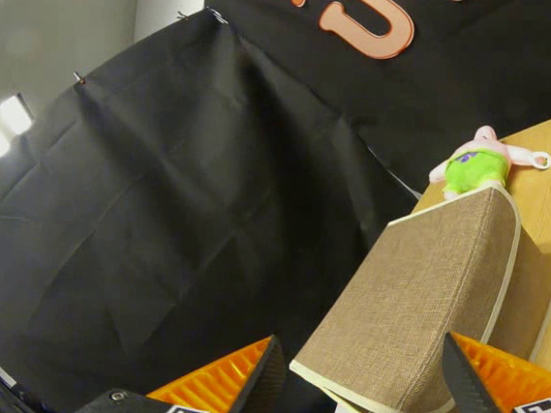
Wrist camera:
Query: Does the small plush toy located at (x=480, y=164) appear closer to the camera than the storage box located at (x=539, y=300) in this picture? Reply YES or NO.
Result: NO.
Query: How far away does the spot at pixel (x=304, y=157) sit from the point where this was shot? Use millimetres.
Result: 1181 millimetres.
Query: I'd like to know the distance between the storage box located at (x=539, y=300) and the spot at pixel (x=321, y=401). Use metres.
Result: 1.015 metres.
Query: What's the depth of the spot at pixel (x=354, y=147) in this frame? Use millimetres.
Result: 1179 millimetres.
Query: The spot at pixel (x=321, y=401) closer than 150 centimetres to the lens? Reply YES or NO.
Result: YES.
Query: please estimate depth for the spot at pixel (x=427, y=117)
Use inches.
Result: 36.0 inches.
